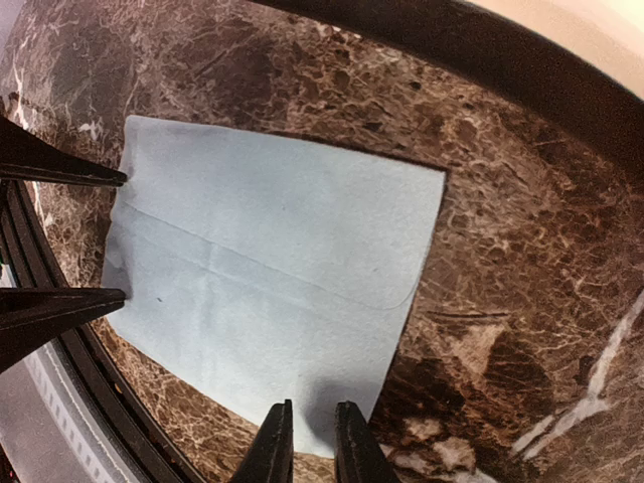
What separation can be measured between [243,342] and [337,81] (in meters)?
0.090

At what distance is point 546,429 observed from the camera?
0.072 meters

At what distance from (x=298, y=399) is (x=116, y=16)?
0.721 ft

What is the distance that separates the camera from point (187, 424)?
12.7 centimetres

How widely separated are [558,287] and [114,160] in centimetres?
18.1

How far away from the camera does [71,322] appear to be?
0.111 meters

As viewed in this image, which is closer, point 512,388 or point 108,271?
point 512,388

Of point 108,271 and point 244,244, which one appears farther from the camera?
point 108,271

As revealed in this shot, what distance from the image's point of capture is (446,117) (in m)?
0.084

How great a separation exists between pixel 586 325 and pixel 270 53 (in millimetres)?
128

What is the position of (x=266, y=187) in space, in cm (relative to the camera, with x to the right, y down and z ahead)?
(-1.5, -1.7, 10.7)

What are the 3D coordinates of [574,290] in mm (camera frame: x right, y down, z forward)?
(68, 12, 71)

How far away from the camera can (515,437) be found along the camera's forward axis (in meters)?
0.076

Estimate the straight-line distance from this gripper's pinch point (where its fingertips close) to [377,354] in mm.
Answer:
27

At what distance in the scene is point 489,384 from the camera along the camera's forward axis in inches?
3.16

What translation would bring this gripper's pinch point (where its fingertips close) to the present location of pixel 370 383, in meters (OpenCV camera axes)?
(0.017, -0.010, 0.001)

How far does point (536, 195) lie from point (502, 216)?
0.036 feet

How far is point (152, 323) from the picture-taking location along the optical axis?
0.434ft

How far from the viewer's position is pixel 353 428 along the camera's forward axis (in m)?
0.075

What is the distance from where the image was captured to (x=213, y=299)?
4.60 inches

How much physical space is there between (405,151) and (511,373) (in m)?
0.067

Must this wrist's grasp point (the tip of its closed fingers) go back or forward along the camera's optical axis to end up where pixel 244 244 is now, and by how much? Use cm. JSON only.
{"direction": "forward", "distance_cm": 1.7}

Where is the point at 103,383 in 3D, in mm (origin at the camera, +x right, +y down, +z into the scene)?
(-115, 78, 155)

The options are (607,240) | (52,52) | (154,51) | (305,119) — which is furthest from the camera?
(52,52)

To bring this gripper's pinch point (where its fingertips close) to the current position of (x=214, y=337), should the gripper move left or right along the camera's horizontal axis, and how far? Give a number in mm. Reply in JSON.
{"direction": "left", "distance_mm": 35}

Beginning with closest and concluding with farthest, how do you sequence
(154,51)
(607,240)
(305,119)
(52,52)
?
(607,240)
(305,119)
(154,51)
(52,52)
